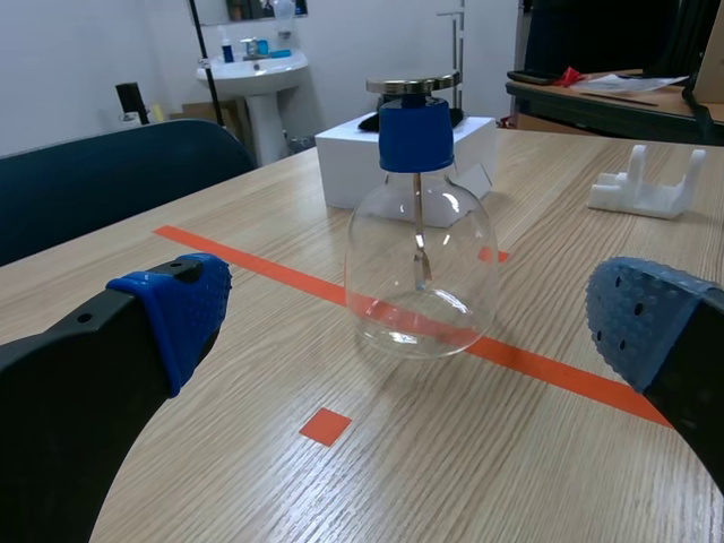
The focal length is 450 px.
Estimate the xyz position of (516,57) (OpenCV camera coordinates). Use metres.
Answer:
(0.847, -1.253, 2.484)

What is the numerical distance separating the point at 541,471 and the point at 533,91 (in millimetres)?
950

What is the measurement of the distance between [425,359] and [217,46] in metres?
2.473

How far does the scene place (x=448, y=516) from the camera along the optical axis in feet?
0.603

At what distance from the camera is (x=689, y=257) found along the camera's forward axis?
1.133 feet

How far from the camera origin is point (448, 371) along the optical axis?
25.7 centimetres

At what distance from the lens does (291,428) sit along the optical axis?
229 millimetres

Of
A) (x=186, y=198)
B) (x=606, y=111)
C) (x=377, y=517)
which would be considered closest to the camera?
(x=377, y=517)

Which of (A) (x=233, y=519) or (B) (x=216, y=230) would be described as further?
(B) (x=216, y=230)

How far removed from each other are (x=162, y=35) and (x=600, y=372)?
2.593 m

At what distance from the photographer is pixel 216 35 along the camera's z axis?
7.306 ft

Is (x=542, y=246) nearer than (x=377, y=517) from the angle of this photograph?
No

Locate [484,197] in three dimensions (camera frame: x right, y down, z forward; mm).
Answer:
(128, -89, 480)

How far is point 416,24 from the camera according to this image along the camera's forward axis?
2.300 m

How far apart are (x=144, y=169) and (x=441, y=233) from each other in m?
0.494

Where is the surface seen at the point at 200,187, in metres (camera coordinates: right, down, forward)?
(-0.228, -0.128, 0.614)

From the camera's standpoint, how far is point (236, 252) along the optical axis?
0.408 meters

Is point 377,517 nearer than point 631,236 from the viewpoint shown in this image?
Yes

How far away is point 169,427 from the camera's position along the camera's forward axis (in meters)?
0.235

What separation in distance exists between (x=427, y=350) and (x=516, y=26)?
2.716 metres

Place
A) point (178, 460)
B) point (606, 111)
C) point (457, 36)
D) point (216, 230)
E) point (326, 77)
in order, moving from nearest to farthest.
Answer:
point (178, 460)
point (216, 230)
point (606, 111)
point (457, 36)
point (326, 77)

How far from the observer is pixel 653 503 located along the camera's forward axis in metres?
0.182

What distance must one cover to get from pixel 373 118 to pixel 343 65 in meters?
2.170
